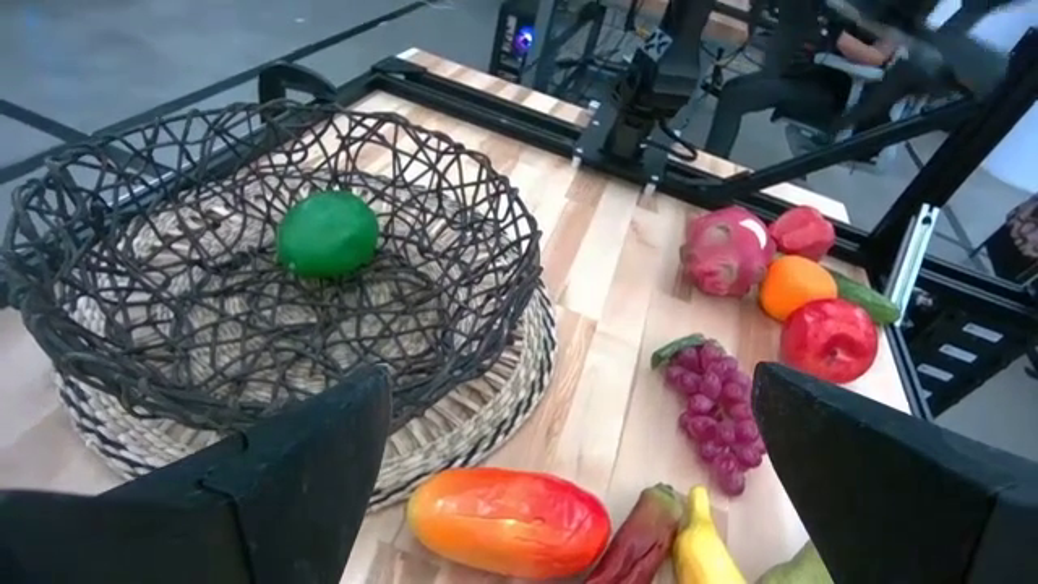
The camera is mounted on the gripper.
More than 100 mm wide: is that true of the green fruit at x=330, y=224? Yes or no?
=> No
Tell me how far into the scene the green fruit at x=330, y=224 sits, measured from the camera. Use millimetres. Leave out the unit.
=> 412
